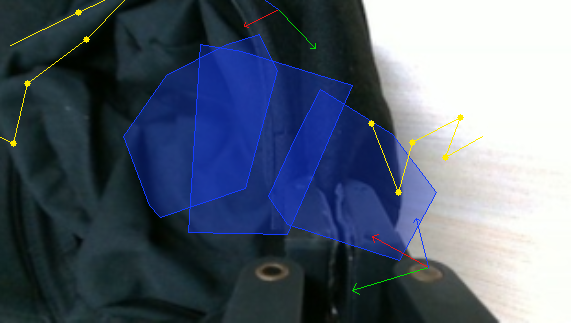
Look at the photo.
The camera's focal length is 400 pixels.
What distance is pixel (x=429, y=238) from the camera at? 170 mm
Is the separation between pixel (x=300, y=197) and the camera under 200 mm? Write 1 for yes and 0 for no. 1
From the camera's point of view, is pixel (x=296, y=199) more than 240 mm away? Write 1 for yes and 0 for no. 0
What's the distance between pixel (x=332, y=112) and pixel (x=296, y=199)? 29 mm
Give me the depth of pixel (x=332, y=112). 113 mm
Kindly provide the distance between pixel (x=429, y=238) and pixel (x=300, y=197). 93 mm
